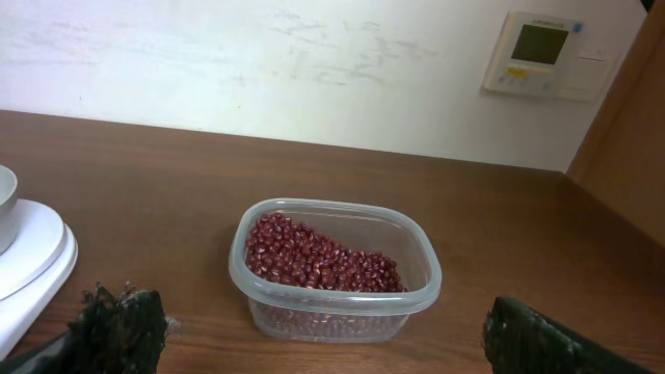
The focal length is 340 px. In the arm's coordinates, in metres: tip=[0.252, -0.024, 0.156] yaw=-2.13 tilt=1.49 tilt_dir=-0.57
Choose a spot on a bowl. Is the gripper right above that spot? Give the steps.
Bowl: at (298, 313)
Spot straight below the gripper: below the image
Error right in the image ≈ -0.007 m
Error up in the image ≈ 0.103 m
Image right, in the arm's axes = (cos(yaw), sin(yaw)) = (cos(-2.13), sin(-2.13)) = (-0.531, -0.848)
Image up, in the arm's axes = (-sin(yaw), cos(yaw)) = (0.848, -0.531)
Move = error right * image right + error up * image up = -0.007 * (-0.531, -0.848) + 0.103 * (0.848, -0.531) = (0.091, -0.049) m
Target = tip + move = (0.252, -0.024) + (0.091, -0.049) = (0.343, -0.073) m
Distance to move = sqrt(0.091^2 + (-0.049)^2) = 0.103 m
Lined up (within 0.02 m)? 0.103 >= 0.02, so no
